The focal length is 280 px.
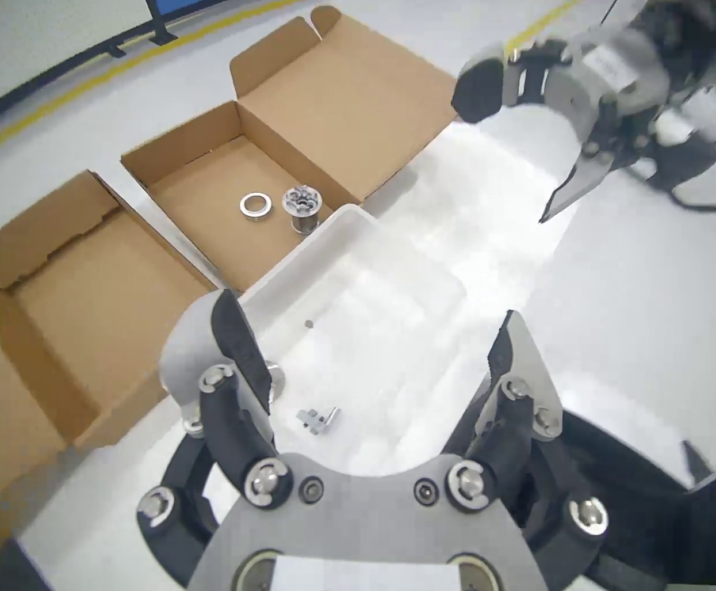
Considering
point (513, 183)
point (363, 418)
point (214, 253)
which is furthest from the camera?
point (513, 183)

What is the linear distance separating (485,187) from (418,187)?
0.418 feet

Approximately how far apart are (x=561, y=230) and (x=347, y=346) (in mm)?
436

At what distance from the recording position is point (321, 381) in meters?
0.37

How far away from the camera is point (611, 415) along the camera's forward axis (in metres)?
0.40

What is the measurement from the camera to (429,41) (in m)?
0.82

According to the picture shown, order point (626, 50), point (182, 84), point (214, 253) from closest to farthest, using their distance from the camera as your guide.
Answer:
point (626, 50), point (214, 253), point (182, 84)

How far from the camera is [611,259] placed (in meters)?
0.50

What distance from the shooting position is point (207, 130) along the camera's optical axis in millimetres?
471

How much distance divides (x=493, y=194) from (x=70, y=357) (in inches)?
28.36

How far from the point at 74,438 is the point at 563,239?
766 mm

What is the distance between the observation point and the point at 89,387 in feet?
1.07

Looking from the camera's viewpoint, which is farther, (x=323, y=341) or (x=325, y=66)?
(x=325, y=66)

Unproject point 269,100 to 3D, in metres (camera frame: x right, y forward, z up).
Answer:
(-0.150, 0.454, 0.328)

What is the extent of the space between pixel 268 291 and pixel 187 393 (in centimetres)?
27.1

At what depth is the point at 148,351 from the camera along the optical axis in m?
0.34

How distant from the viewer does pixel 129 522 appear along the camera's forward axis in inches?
11.39

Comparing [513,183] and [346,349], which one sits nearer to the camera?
[346,349]

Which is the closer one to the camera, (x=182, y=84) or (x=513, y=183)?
(x=513, y=183)

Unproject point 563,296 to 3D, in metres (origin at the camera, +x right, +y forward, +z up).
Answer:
(0.351, 0.461, -0.001)

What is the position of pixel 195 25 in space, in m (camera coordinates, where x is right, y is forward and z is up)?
(-0.566, 0.884, 0.942)

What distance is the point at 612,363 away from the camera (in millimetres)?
427

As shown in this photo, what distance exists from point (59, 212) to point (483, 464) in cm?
59.0
